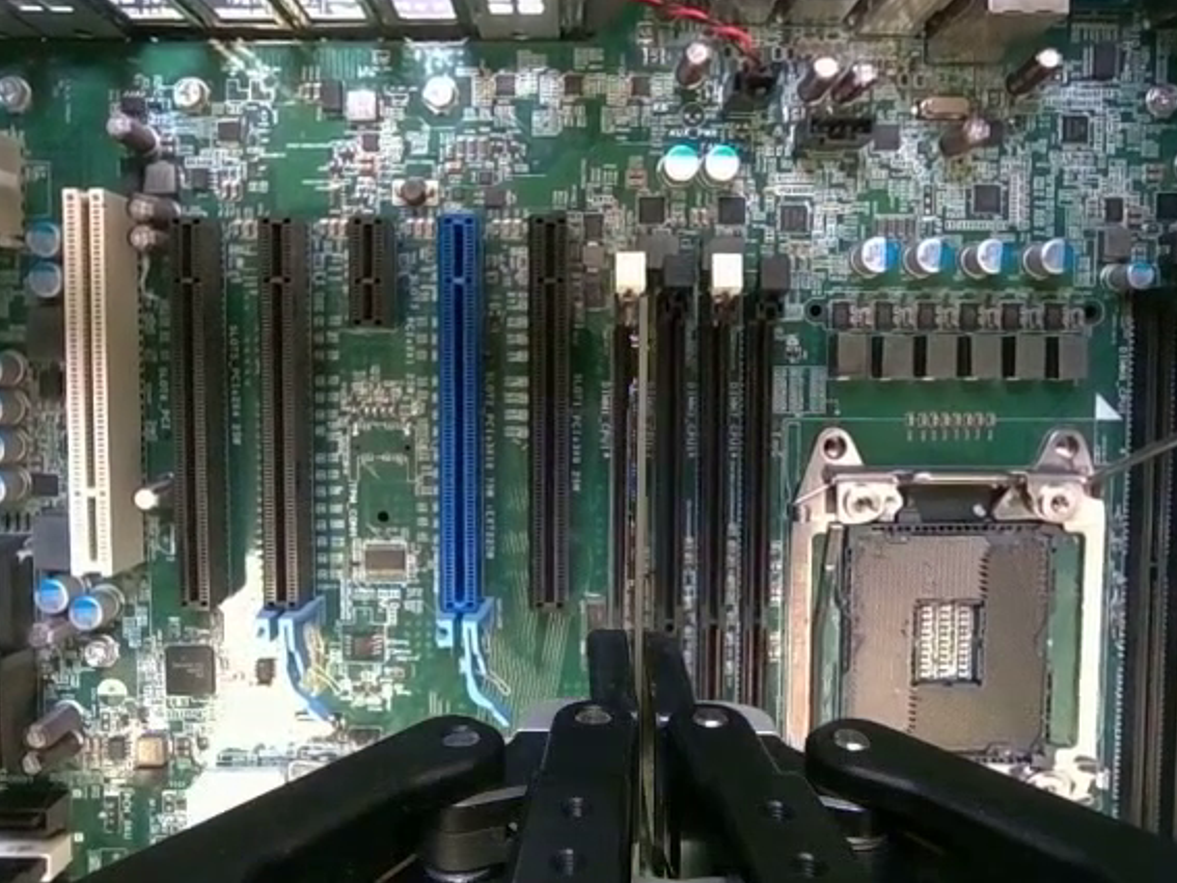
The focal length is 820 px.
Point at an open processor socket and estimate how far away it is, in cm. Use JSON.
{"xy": [949, 628], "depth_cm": 19.6}
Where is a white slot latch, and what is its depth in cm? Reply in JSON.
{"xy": [627, 273], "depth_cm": 17.6}
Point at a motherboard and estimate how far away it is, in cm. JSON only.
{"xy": [405, 503], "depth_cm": 19.6}
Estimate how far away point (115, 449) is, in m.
0.18
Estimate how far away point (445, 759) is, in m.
0.10
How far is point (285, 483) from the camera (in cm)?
19.0
